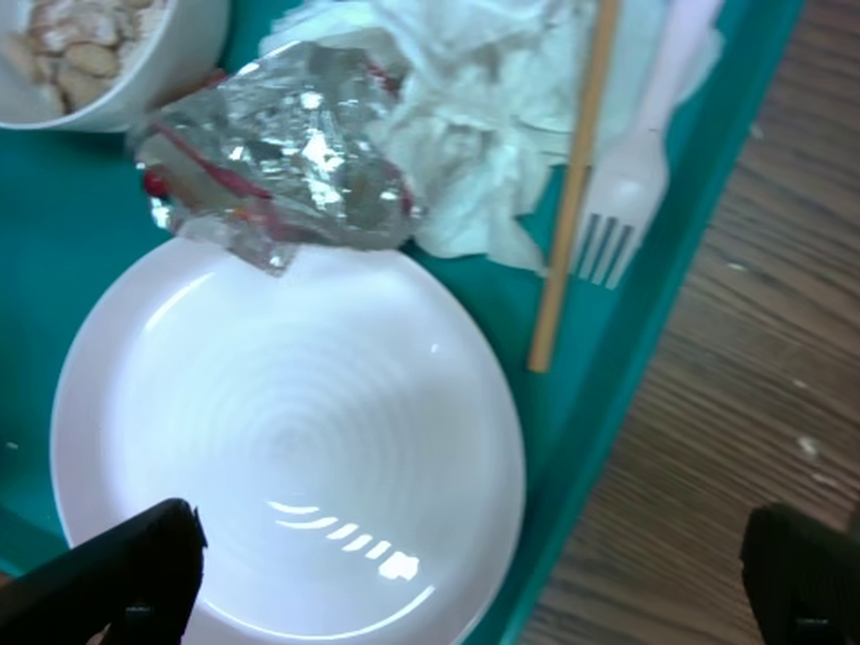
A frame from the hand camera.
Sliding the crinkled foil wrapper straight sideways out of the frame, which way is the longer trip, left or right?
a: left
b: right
b: right
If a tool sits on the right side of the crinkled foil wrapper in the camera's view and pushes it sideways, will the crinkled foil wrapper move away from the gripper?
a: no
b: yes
b: yes
